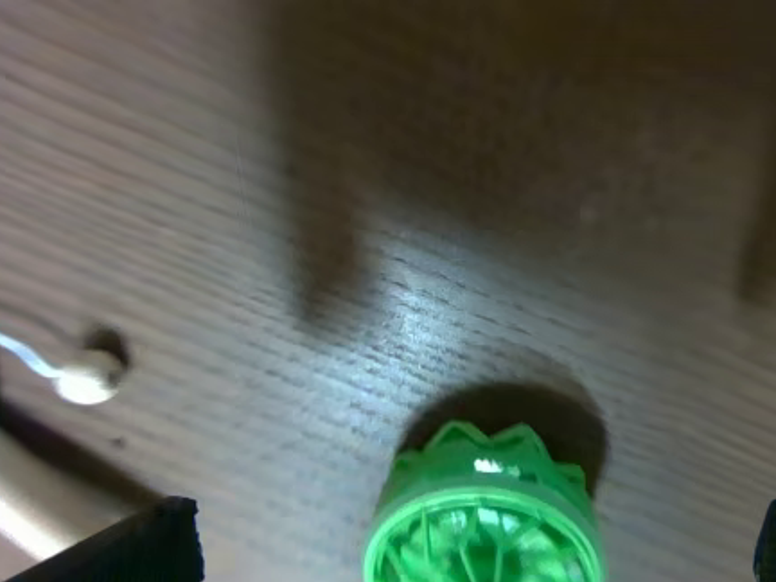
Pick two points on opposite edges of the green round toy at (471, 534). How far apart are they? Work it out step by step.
Physical size ≈ 4.5 cm
Endpoints: (372, 534), (597, 534)
Size in pixels = 597 - 372 = 225 px
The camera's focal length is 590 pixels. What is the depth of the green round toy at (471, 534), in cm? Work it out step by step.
Depth = focal length * physical size / size in pixels = 590 * 4.5 / 225 = 11.8 cm
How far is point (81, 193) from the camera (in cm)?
11.6
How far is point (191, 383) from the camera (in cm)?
13.4
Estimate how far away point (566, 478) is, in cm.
12.5
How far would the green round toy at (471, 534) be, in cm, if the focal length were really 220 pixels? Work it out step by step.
Depth = focal length * physical size / size in pixels = 220 * 4.5 / 225 = 4.4 cm
